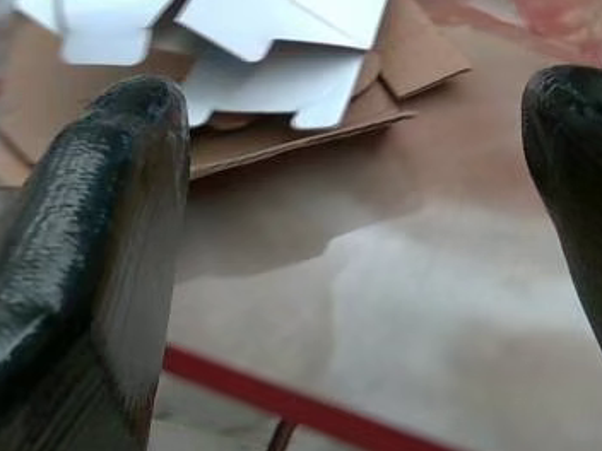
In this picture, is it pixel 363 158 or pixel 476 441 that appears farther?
pixel 363 158

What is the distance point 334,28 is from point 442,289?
91 millimetres

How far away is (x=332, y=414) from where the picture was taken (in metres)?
0.15

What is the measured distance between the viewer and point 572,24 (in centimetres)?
23.8

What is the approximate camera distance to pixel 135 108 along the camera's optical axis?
8.0 cm

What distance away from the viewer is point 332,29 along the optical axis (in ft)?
0.69

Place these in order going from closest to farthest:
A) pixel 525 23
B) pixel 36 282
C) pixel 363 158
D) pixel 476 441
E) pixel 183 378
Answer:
pixel 36 282
pixel 476 441
pixel 183 378
pixel 363 158
pixel 525 23

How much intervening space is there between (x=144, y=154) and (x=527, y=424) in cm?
10.1

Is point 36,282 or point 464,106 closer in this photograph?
point 36,282

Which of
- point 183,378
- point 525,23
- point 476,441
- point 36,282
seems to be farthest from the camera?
point 525,23

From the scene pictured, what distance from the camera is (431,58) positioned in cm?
22.5

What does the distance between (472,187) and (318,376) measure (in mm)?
69

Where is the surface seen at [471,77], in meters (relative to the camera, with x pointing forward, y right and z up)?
(0.226, 0.056, 0.049)

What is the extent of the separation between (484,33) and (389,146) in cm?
7.0

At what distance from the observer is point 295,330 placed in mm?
165

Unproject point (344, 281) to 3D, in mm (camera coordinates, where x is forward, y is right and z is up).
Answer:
(173, 10, -13)

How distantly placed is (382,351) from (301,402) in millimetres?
21

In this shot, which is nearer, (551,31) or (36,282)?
(36,282)

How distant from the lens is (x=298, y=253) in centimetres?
18.2

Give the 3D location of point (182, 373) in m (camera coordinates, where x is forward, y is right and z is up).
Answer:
(0.170, -0.028, -0.035)

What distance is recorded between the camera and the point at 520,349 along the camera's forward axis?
5.93 inches

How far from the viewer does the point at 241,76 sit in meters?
0.21
